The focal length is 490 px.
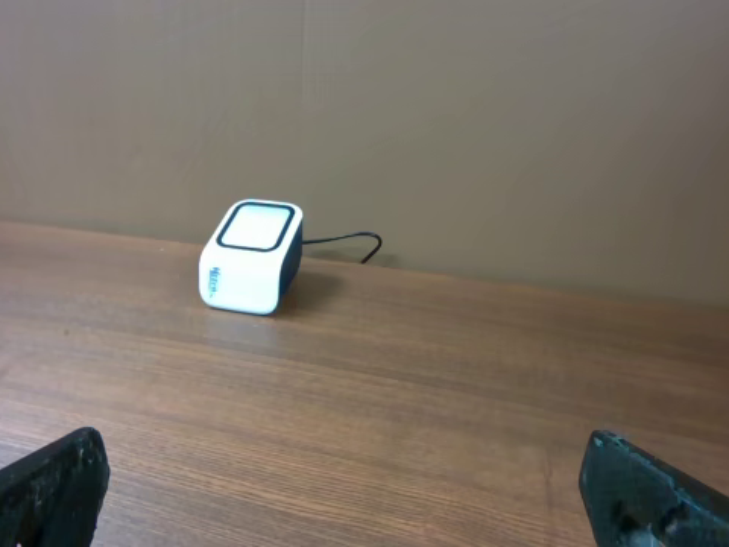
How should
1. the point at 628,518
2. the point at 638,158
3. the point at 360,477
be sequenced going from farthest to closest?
the point at 638,158
the point at 360,477
the point at 628,518

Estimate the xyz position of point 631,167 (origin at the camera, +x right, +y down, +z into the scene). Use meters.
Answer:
(0.298, -0.118, 0.561)

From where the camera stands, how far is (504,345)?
489 millimetres

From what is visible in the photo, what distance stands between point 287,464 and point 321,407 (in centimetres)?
6.2

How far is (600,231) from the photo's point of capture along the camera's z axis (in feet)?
1.956

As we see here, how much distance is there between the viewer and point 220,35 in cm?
58.7

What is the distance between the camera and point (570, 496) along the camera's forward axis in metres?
0.326

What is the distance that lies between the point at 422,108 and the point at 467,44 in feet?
0.267

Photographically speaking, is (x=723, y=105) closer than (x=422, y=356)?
No

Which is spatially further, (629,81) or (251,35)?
(251,35)

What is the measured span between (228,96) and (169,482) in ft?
1.549

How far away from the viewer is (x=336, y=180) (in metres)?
0.633

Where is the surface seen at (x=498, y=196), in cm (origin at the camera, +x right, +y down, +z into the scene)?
(16.2, -9.3, 60.2)

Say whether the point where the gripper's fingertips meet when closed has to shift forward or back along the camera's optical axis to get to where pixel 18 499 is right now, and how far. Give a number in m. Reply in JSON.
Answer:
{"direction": "back", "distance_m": 0.027}

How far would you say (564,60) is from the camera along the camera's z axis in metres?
0.531

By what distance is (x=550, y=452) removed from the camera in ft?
1.188

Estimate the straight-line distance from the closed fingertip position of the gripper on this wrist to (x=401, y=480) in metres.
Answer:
0.257

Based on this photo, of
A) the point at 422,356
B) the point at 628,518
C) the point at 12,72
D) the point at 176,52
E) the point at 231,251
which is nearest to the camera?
the point at 628,518

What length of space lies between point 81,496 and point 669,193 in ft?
2.079

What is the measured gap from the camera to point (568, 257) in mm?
616

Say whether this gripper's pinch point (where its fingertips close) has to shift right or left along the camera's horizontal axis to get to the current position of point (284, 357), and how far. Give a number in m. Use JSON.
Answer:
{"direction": "left", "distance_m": 0.069}

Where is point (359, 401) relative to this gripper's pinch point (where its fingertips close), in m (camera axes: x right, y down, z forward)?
(-0.001, 0.070, 0.305)

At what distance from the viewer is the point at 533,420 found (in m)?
0.392

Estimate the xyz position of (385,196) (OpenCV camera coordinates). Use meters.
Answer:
(0.025, -0.097, 0.629)

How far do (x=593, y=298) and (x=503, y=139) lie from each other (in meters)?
0.217

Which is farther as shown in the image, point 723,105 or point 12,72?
point 12,72

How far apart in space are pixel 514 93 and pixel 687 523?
0.552 meters
